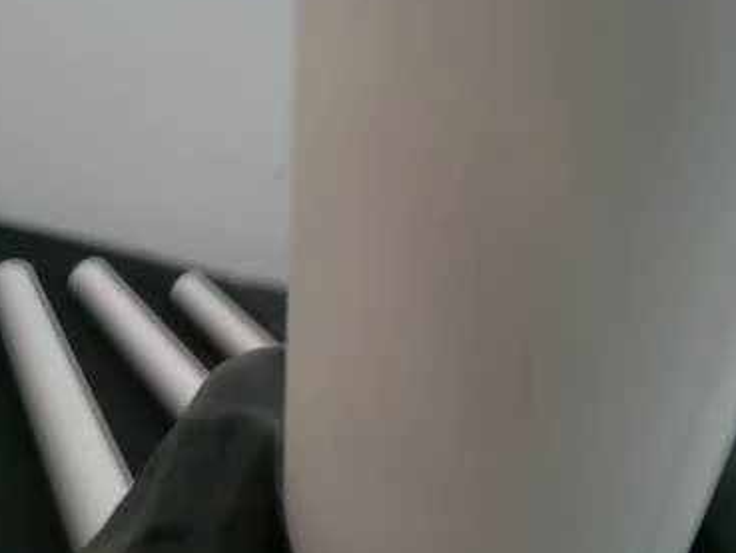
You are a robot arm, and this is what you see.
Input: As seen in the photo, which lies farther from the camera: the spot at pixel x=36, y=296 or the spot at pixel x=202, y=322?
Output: the spot at pixel x=202, y=322
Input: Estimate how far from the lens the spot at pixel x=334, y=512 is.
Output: 57 mm
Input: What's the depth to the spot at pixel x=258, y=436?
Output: 66 mm
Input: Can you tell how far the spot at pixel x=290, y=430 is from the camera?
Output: 59 mm
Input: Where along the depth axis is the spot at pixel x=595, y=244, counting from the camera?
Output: 56 mm
